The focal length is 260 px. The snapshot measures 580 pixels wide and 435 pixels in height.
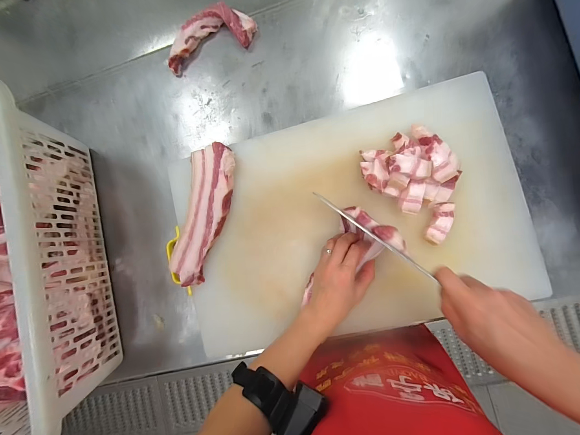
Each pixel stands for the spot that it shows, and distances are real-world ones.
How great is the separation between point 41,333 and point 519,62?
0.78m

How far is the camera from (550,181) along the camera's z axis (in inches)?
15.49

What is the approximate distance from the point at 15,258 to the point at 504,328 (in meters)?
0.55

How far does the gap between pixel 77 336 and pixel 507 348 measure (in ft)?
1.80

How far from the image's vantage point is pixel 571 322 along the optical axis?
1.12 meters

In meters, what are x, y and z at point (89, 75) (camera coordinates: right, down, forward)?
(-0.415, -0.294, 0.531)

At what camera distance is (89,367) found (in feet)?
1.33

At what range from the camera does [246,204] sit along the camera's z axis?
44.0 cm

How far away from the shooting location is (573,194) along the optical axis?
390 mm

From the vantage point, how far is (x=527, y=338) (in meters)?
0.23

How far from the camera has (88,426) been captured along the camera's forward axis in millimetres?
1455

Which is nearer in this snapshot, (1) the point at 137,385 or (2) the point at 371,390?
(2) the point at 371,390

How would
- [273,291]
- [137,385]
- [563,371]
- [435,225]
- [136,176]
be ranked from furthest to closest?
[137,385]
[136,176]
[273,291]
[435,225]
[563,371]

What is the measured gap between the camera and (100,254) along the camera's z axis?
484mm

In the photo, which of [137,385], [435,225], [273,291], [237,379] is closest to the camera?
[237,379]

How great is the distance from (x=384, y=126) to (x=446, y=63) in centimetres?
15.0

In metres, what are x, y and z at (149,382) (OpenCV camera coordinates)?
(-0.785, 0.923, 1.434)

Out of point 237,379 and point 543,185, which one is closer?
point 237,379

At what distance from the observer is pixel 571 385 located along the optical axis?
0.21m

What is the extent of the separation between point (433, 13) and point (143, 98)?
551 millimetres

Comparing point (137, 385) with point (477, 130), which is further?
point (137, 385)

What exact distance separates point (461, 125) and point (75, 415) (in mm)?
2178

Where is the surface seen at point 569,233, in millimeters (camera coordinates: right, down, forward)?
(421, 24, 386)
